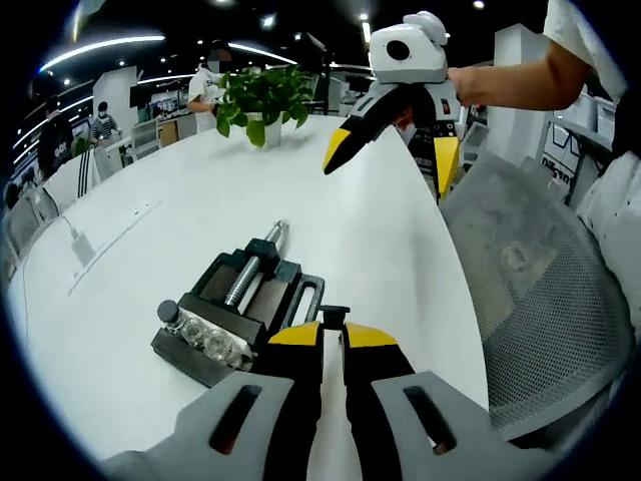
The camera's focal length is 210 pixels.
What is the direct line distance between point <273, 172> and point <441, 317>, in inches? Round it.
18 inches
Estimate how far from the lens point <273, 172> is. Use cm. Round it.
49 centimeters
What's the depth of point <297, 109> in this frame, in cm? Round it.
61 centimeters
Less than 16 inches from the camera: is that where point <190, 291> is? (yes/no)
yes
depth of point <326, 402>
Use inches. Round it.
5 inches
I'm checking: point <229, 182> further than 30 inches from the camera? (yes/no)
no
